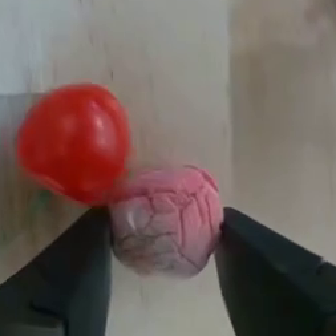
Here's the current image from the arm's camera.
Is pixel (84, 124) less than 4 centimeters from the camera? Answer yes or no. no
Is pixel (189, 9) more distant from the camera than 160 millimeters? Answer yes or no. no
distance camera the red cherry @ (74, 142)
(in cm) Roughly 9.0 centimeters.
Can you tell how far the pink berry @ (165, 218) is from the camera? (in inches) It's 3.7 inches away.
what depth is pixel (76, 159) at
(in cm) Approximately 9.1 centimeters.
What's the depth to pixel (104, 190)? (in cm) 9.7 centimeters.
